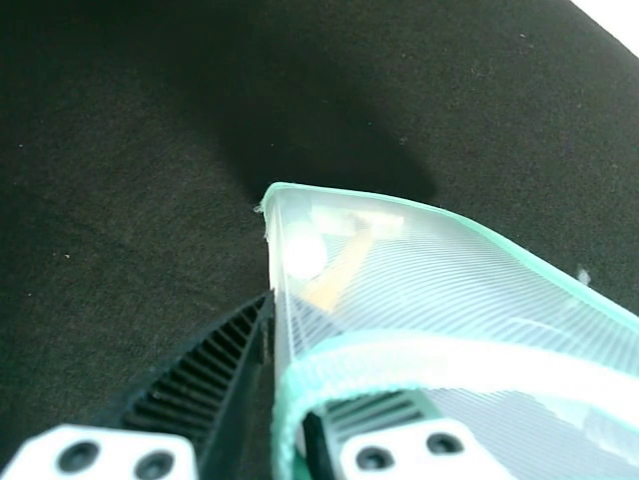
viewer distance to the dark table located at (x=121, y=150) ... 21.5 cm.
viewer distance to the point at (x=482, y=46) ... 22.9 cm.
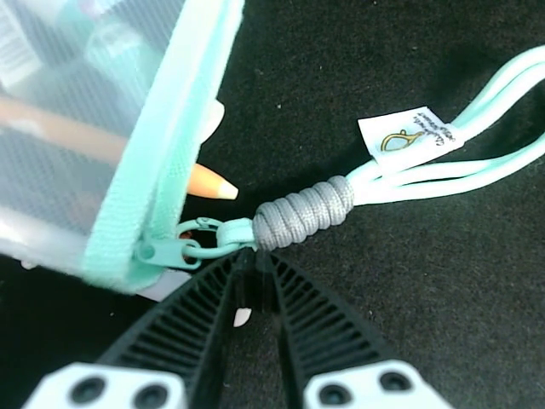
viewer distance to the slider located at (x=157, y=250) ... 12.8 cm.
viewer distance to the point at (x=13, y=137) ... 15.4 cm.
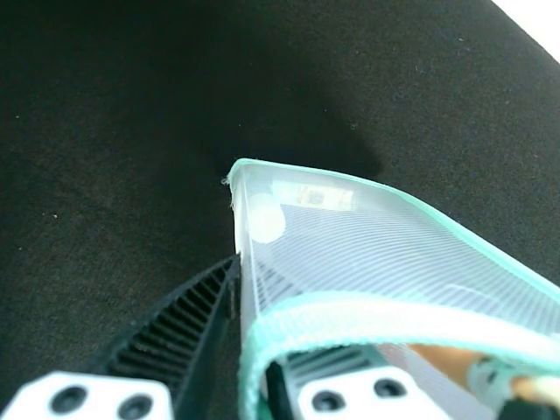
viewer distance to the black desk located at (x=106, y=132) ... 21.5 cm.
viewer distance to the point at (x=362, y=154) ... 23.8 cm.
